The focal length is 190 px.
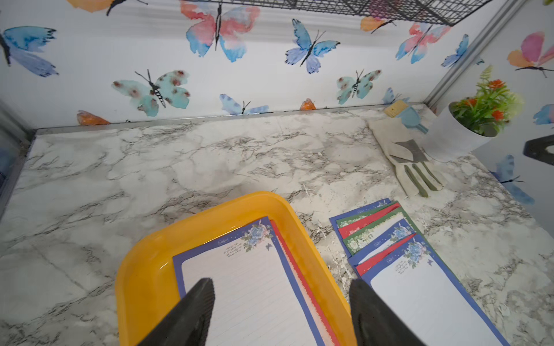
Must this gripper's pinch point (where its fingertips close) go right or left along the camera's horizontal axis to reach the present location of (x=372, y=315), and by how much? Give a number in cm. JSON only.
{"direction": "right", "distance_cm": 3.4}

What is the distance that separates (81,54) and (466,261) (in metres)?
0.828

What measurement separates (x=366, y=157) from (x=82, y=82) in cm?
63.9

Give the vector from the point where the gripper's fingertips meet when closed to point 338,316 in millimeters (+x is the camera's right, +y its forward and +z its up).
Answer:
(82, 176, -134)

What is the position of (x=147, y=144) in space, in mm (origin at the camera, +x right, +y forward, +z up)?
(-294, 432, 67)

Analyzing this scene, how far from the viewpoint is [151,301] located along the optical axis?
273mm

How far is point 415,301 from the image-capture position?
13.61 inches

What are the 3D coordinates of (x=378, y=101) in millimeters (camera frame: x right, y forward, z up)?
(345, 678, 245)

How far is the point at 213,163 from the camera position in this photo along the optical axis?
433mm

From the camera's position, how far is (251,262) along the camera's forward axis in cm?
33.1

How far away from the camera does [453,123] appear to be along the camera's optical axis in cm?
48.6

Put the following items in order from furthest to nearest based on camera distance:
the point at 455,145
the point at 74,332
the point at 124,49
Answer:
the point at 455,145
the point at 124,49
the point at 74,332

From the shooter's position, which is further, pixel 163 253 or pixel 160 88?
pixel 160 88

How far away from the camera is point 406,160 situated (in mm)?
534

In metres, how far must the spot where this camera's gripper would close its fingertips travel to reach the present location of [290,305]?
0.254

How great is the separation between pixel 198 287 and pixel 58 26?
1.518 feet

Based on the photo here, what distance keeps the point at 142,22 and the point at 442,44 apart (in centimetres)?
75.5

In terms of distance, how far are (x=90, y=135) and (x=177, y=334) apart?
53.5cm

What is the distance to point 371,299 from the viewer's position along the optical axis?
0.077 metres

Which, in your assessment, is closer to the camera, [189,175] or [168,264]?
[168,264]

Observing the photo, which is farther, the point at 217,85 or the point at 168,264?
the point at 217,85

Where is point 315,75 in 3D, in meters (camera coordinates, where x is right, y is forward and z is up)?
(0.098, 0.522, 0.254)

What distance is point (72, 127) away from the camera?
1.381ft

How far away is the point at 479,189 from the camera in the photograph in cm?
53.6

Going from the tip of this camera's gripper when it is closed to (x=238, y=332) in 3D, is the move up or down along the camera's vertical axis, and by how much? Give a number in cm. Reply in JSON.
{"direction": "down", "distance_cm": 16.0}

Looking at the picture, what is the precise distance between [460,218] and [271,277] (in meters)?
0.479

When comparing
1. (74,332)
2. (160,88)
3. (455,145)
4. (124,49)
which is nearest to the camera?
(74,332)
